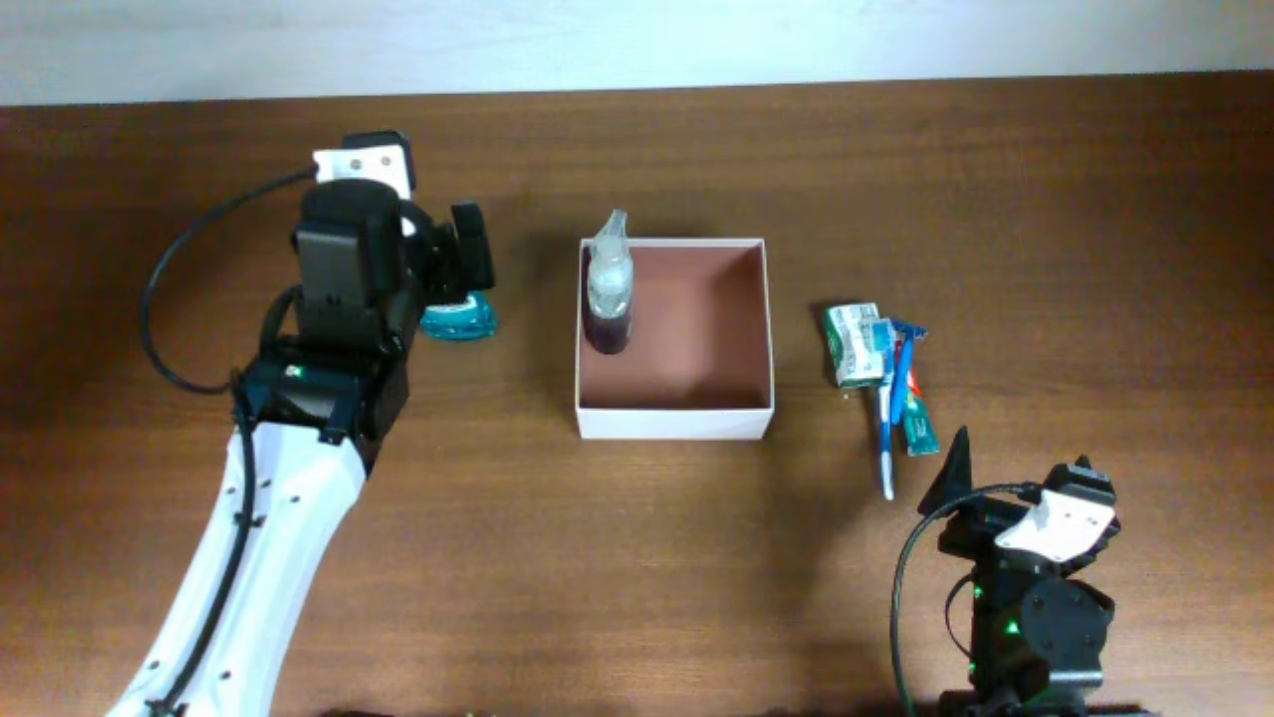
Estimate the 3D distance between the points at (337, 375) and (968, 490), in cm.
47.7
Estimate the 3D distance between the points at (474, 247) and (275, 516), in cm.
28.1
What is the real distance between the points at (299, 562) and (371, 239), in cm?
19.0
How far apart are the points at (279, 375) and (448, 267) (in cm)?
18.2
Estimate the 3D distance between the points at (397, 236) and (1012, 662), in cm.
50.0
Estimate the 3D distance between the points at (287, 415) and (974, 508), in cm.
50.1
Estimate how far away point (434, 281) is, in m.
0.677
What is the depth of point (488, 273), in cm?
69.8
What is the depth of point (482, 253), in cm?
68.8
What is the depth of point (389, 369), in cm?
54.4
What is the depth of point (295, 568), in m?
0.466
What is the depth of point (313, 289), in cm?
53.9
